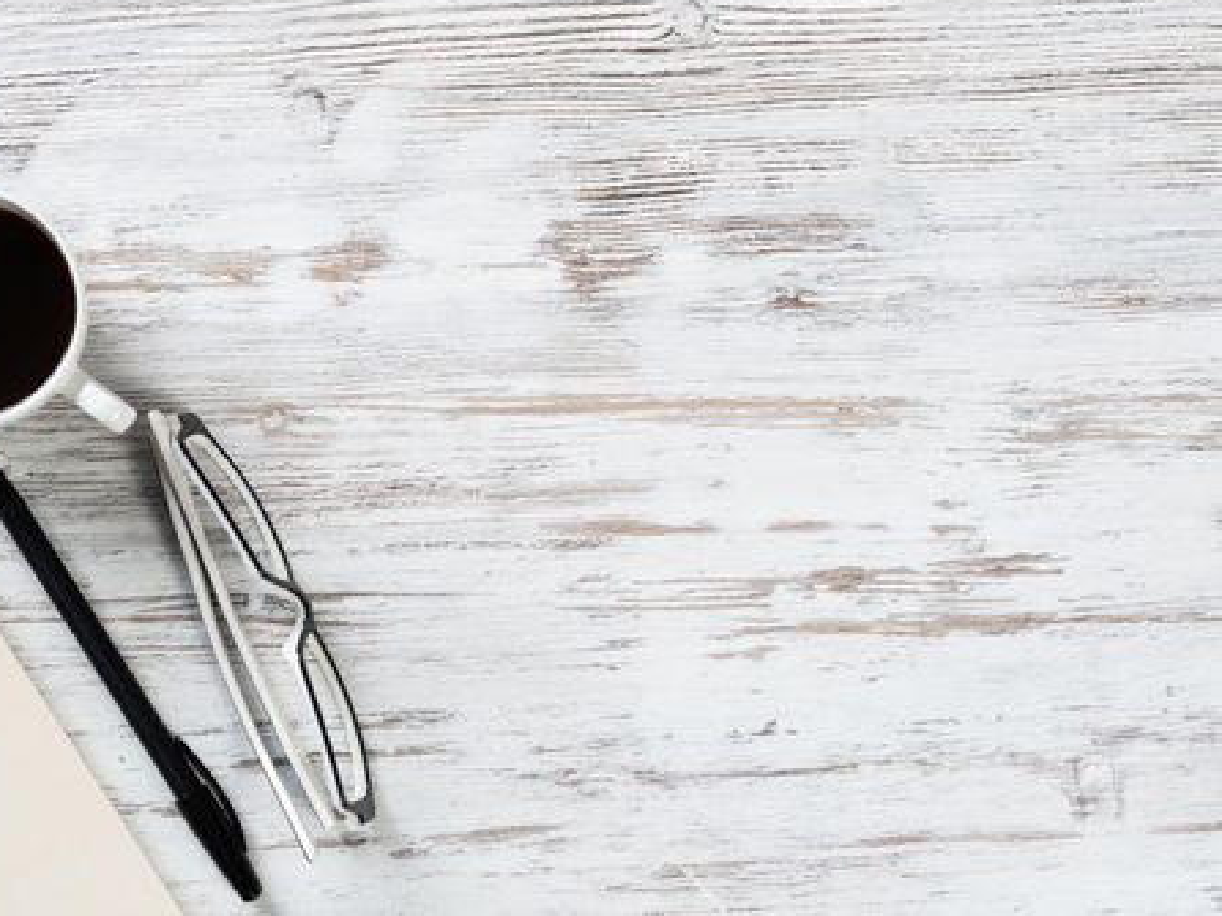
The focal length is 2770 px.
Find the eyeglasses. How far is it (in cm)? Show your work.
Pixel: (263, 619)
Edge pixels: (159, 411), (340, 827)
Apparent size = sqrt((340 - 159)^2 + (827 - 411)^2) = 454 px
True size ≈ 14.4 cm
Depth = focal length * true size / apparent size = 2770 * 14.4 / 454 = 87.9 cm
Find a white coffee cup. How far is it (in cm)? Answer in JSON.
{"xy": [50, 384], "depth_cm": 81.2}
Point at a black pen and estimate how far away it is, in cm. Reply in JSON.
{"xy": [127, 695], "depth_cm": 86.8}
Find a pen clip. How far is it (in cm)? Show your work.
Pixel: (217, 797)
Edge pixels: (181, 739), (244, 851)
Apparent size = sqrt((244 - 181)^2 + (851 - 739)^2) = 129 px
True size ≈ 4.1 cm
Depth = focal length * true size / apparent size = 2770 * 4.1 / 129 = 88.0 cm
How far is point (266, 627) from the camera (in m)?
0.886
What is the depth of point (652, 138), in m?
0.882
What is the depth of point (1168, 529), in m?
0.891
